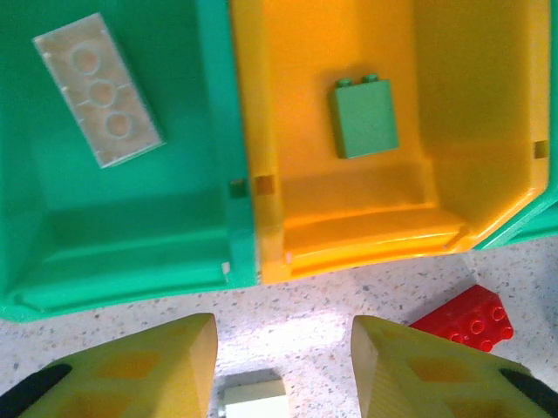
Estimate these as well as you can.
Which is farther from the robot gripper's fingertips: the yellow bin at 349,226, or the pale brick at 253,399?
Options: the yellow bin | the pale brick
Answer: the pale brick
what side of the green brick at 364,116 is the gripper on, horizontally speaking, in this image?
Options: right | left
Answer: left
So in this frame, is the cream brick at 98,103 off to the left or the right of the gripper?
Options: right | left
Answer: left
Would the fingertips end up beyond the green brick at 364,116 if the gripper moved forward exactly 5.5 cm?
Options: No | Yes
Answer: No
